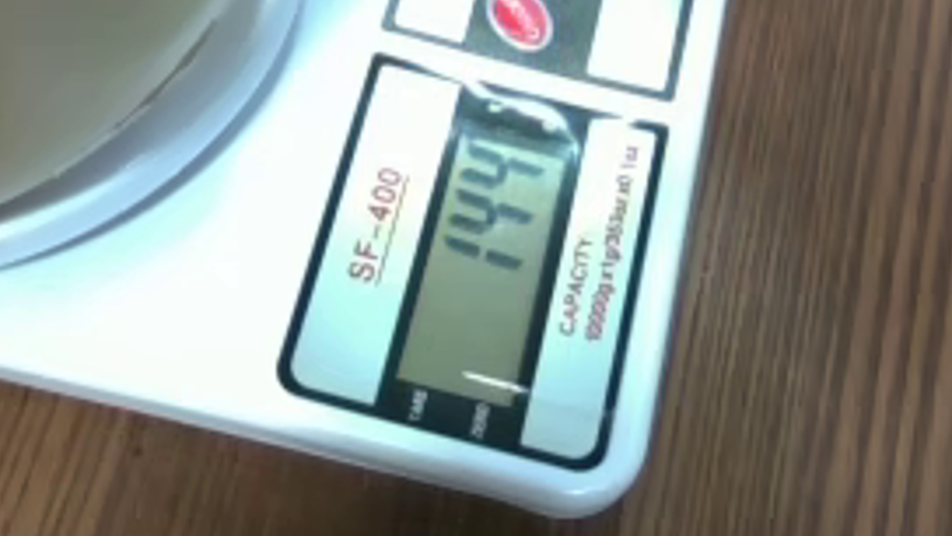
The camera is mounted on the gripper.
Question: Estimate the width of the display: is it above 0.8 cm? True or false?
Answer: true

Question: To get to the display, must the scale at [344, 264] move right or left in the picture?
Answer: right

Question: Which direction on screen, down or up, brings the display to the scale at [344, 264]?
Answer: down

